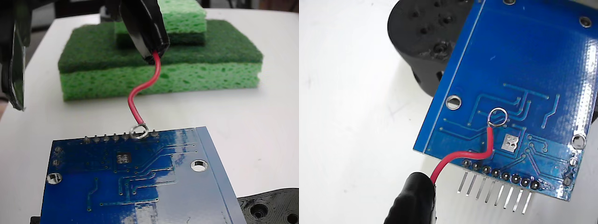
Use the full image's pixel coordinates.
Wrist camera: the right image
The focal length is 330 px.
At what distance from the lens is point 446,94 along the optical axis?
0.17m

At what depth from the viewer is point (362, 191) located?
24.4 centimetres

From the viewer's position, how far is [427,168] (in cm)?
24.2

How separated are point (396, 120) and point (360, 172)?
0.05 meters

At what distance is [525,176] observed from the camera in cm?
15.3

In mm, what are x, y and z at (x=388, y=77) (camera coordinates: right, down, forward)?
(-59, -31, 274)

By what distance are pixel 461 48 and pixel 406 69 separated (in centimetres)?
10.1

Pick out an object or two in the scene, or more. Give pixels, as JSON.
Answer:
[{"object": "board", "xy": [523, 61]}, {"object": "ring terminal", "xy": [497, 117]}]

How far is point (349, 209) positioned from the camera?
24.1 cm

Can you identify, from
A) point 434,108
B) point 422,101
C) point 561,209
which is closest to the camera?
point 434,108

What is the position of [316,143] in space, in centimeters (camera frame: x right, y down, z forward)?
(-12.7, 2.7, 26.5)

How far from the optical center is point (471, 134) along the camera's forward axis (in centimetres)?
16.5

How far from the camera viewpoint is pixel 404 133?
255mm

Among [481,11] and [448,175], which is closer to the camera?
[481,11]

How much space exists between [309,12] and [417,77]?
7.34 inches

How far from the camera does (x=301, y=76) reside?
293mm

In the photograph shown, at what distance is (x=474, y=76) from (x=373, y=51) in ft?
0.48

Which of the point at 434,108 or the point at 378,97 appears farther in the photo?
the point at 378,97
